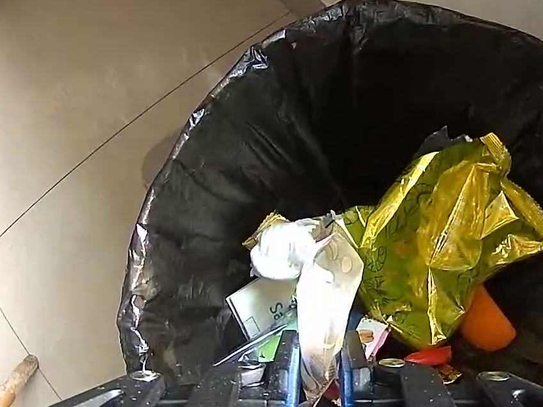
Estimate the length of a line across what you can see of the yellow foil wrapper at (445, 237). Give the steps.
True size ≈ 14.2 cm
Endpoints: (360, 302), (516, 184)
Apparent size = √((516 − 360)² + (302 − 184)²) = 196 px
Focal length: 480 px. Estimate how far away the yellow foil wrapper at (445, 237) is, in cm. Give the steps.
Distance = focal length × true size ÷ apparent size = 480 × 14.2 ÷ 196 = 34.8 cm
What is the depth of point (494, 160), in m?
0.33
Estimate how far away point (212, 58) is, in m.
0.66
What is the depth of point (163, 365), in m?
0.23
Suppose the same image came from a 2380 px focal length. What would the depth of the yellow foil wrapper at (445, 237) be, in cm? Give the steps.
Distance = focal length × true size ÷ apparent size = 2380 × 14.2 ÷ 196 = 172.4 cm
